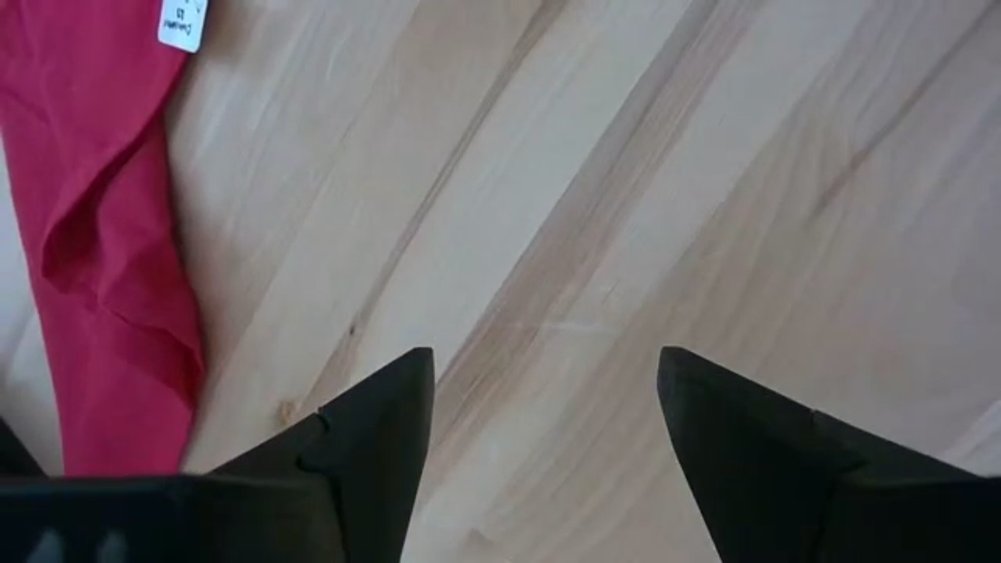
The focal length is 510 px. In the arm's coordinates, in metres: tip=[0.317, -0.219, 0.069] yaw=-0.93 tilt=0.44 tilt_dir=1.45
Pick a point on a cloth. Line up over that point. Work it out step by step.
Cloth: pixel (88, 69)
Going straight down, the gripper lands at: (604, 328)
Gap right in the image ≈ -0.266 m
Gap up in the image ≈ 0.126 m
Image right, in the arm's axes = (cos(yaw), sin(yaw)) = (cos(-0.93), sin(-0.93)) = (0.598, -0.802)
Image up, in the arm's axes = (-sin(yaw), cos(yaw)) = (0.802, 0.598)
Move = gap right · image right + gap up · image up = -0.266 · (0.598, -0.802) + 0.126 · (0.802, 0.598) = (-0.058, 0.289) m
Goal = tip + move = (0.317, -0.219) + (-0.058, 0.289) = (0.259, 0.070) m
Distance to move = √((-0.058)² + 0.289²) = 0.295 m
Already lined up (within 0.02 m)? 0.295 ≥ 0.02, so no
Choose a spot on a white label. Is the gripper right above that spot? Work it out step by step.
White label: pixel (185, 30)
Going straight down, the gripper lands at: (604, 328)
Gap right in the image ≈ -0.192 m
Gap up in the image ≈ 0.133 m
Image right, in the arm's axes = (cos(yaw), sin(yaw)) = (cos(-0.93), sin(-0.93)) = (0.598, -0.802)
Image up, in the arm's axes = (-sin(yaw), cos(yaw)) = (0.802, 0.598)
Move = gap right · image right + gap up · image up = -0.192 · (0.598, -0.802) + 0.133 · (0.802, 0.598) = (-0.008, 0.234) m
Goal = tip + move = (0.317, -0.219) + (-0.008, 0.234) = (0.309, 0.015) m
Distance to move = √((-0.008)² + 0.234²) = 0.234 m
Lined up (within 0.02 m)? 0.234 ≥ 0.02, so no
